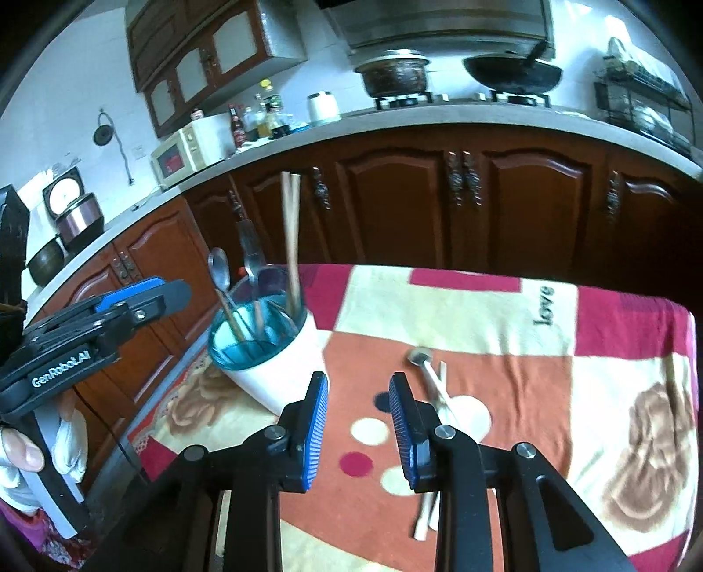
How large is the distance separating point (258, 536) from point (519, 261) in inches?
32.16

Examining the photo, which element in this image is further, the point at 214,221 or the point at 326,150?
the point at 214,221

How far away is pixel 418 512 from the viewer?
7.67 inches

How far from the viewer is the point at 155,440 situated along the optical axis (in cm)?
31.0

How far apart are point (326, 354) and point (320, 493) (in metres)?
0.192

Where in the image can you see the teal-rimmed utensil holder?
[264, 352]

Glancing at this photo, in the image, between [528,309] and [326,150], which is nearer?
[528,309]

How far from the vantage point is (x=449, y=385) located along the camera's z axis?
0.295 m

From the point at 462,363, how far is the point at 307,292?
271mm

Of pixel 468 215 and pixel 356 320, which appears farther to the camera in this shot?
pixel 468 215

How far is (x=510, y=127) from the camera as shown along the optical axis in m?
0.439

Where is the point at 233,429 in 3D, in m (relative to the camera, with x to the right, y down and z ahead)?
(-0.158, 0.154, 0.308)

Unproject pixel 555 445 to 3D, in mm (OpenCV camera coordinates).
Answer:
(209, 137, 198)

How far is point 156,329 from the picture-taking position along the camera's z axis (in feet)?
3.348

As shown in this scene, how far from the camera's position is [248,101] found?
1113mm

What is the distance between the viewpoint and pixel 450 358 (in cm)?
32.2

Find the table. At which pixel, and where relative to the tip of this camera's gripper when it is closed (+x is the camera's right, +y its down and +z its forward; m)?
[505, 335], offset (0.192, -0.008, 0.176)

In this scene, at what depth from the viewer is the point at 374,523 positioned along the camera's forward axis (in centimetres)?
19.5

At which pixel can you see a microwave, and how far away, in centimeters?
(187,150), 103.3 centimeters

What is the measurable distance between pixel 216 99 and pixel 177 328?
1267 millimetres
